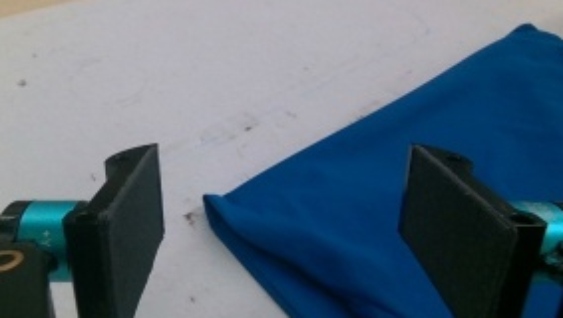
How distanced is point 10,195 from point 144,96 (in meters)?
0.10

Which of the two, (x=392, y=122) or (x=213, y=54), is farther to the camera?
(x=213, y=54)

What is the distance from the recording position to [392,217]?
0.23 m

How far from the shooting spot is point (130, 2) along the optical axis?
1.186 feet

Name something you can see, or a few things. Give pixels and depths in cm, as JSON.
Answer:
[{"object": "cloth", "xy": [520, 132], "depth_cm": 29.5}]

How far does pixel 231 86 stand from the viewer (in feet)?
0.97

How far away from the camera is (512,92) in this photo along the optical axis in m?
0.33

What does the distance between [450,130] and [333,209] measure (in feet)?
0.37

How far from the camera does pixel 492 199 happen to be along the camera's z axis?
85mm

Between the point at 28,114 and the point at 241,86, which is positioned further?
the point at 241,86

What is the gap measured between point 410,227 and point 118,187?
74 mm

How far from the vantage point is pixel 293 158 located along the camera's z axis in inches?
9.79

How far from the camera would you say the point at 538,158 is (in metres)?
0.28

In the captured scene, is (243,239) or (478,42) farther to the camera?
(478,42)

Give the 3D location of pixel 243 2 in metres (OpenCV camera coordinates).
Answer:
(-0.035, -0.139, 0.387)

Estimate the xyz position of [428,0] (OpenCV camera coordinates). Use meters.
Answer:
(0.143, -0.155, 0.441)

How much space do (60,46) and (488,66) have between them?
0.32m

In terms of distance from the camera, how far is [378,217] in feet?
0.74
